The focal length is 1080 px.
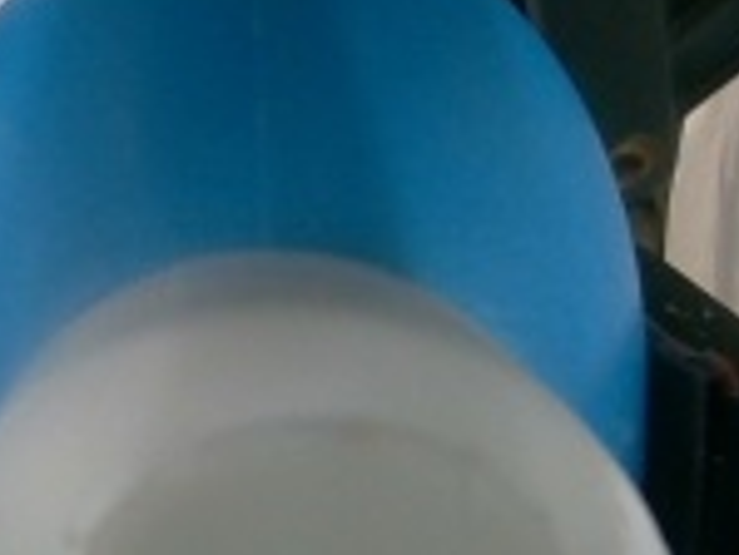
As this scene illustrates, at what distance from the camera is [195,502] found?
5.1 centimetres

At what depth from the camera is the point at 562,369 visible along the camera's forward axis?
77mm

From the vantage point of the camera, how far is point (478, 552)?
0.054m

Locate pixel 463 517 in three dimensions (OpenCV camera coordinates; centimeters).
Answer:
(0.4, 1.1, 5.3)

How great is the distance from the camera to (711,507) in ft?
0.268

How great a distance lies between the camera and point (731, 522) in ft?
0.262

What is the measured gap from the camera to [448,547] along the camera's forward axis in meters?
0.053

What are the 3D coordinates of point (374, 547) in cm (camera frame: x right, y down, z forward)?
(0.0, 1.3, 5.2)

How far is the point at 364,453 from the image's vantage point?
5.3 centimetres

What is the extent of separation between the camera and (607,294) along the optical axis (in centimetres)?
7.9

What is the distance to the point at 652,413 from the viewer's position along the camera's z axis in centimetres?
8.5
